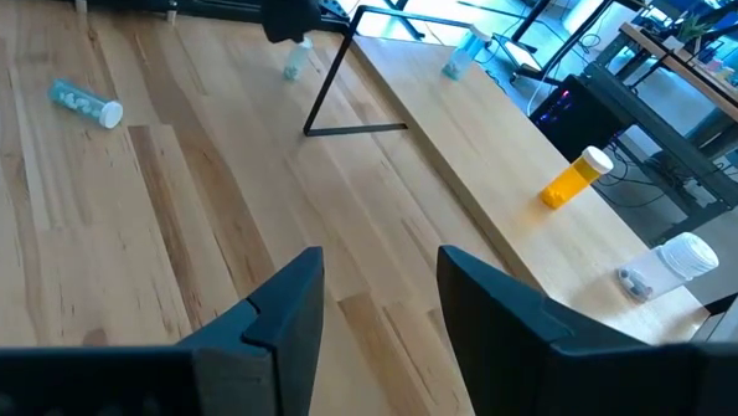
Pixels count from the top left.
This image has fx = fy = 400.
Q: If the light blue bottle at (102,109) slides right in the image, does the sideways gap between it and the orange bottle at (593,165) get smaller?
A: yes
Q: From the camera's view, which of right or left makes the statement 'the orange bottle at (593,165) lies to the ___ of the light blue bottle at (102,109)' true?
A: right
